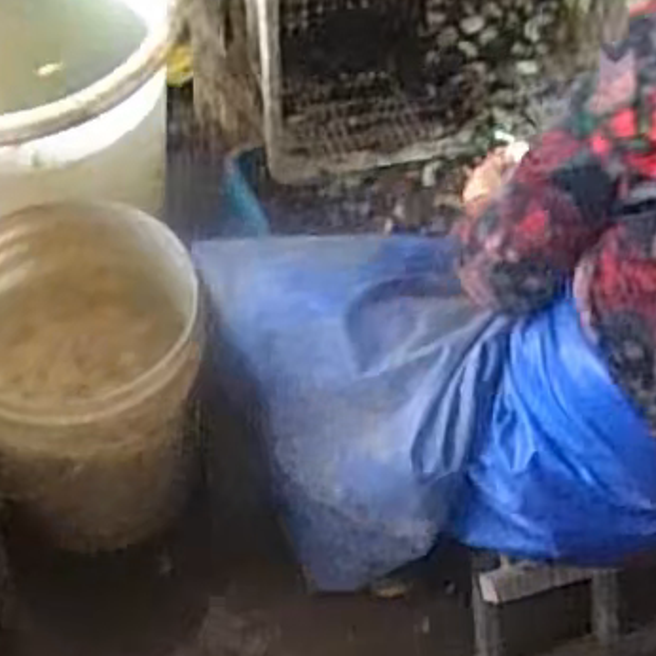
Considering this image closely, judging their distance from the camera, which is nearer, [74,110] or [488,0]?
[74,110]

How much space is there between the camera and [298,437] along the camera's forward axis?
1219 millimetres

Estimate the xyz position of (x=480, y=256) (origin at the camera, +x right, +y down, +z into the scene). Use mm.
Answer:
(140, -66, 1027)

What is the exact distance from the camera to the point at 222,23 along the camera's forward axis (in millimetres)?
1783

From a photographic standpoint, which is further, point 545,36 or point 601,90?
point 545,36

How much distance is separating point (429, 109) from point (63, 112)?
1.784 feet

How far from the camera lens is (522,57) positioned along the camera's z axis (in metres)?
1.68

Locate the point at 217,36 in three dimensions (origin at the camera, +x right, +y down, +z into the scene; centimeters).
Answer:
(-18.5, -48.4, 181.2)

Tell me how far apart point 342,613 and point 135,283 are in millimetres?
491

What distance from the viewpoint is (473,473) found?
3.454 ft

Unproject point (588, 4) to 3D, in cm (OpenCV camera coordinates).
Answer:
(36.4, -45.4, 156.9)

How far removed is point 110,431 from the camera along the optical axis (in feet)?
3.92

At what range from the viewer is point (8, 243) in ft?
4.41

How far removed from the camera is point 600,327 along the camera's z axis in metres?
0.94

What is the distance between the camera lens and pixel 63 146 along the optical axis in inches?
52.27

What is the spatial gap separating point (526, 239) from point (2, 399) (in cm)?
60.0

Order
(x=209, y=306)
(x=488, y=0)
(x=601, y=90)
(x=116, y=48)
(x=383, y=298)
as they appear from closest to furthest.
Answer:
1. (x=601, y=90)
2. (x=383, y=298)
3. (x=209, y=306)
4. (x=116, y=48)
5. (x=488, y=0)

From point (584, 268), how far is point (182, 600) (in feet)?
2.39

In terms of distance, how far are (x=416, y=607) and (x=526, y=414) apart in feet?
1.45

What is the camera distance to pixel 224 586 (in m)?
1.41

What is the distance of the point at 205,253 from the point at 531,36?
655 mm

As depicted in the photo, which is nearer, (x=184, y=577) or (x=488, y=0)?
(x=184, y=577)

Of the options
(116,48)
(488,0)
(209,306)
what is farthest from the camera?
(488,0)
